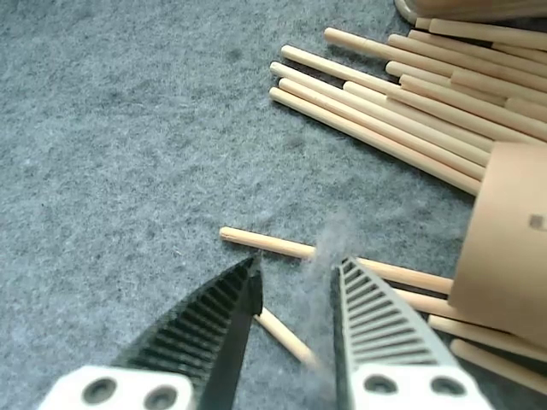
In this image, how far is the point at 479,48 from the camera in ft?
0.533

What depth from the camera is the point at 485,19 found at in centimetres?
16.4

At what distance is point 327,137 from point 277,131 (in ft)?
0.078

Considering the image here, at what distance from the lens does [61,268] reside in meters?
0.184

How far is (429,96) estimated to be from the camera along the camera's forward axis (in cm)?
16.2

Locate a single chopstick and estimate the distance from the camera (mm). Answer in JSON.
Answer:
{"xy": [266, 243], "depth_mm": 162}

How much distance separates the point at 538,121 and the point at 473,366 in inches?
3.68

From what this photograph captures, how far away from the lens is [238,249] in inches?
6.59

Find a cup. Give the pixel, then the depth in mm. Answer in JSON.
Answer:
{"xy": [504, 248], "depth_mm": 97}

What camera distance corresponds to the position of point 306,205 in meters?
0.167

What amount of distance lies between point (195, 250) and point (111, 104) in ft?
0.319

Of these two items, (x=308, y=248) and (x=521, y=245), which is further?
(x=308, y=248)

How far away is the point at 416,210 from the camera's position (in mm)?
156

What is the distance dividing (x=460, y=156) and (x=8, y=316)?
0.703ft

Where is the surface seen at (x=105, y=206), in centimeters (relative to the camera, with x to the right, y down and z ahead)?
(-8.2, 0.1, 18.9)

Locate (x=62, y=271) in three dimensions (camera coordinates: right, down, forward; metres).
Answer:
(-0.100, 0.031, 0.184)

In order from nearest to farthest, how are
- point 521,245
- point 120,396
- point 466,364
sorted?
point 120,396, point 521,245, point 466,364

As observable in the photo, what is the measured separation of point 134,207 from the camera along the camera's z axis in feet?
0.608

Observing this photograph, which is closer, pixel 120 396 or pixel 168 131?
pixel 120 396
